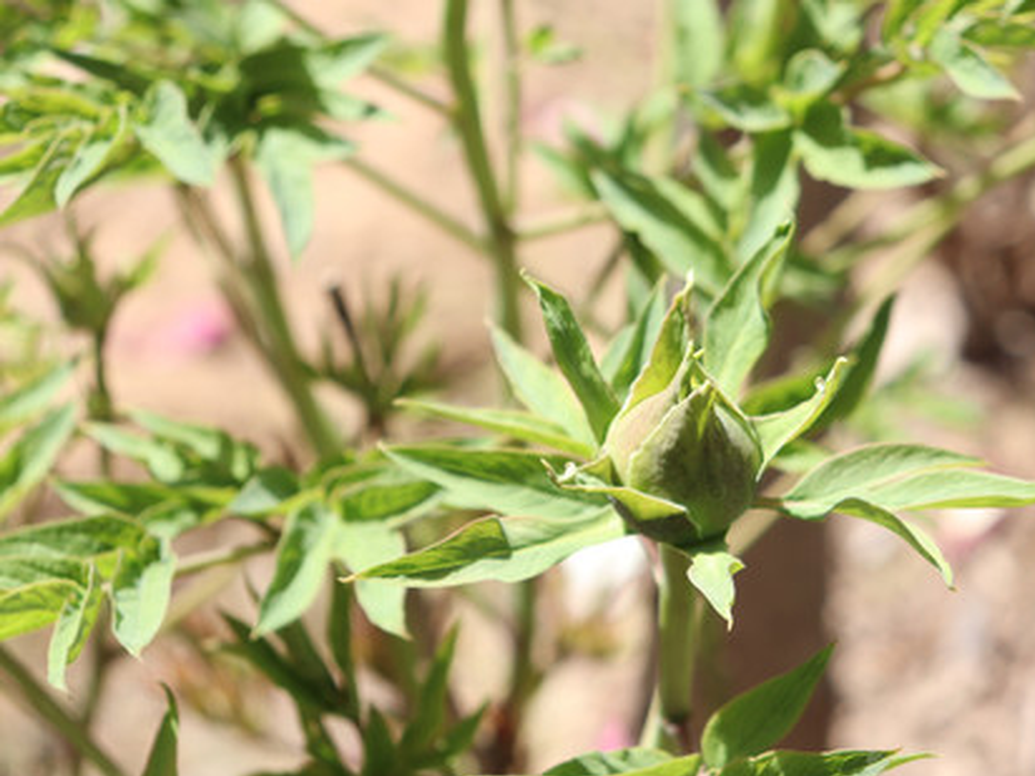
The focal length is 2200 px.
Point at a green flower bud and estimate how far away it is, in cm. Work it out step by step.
Location: (687, 458)
Edge pixels: (679, 367), (697, 541)
Span in pixels = √((697 - 679)² + (541 - 367)²) = 175 px
Actual span ≈ 2.9 cm
Depth = focal length · actual span / span in pixels = 2200 · 2.9 / 175 = 36.5 cm
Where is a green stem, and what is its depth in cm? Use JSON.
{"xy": [1001, 172], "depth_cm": 57.7}
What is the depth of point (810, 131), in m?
0.48
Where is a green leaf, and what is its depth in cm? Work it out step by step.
Location: (498, 551)
Edge pixels: (357, 578), (621, 523)
Span in pixels = √((621 - 357)² + (578 - 523)²) = 270 px
Actual span ≈ 4.7 cm
Depth = focal length · actual span / span in pixels = 2200 · 4.7 / 270 = 38.3 cm
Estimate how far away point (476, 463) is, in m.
0.40
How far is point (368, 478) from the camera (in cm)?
45.4
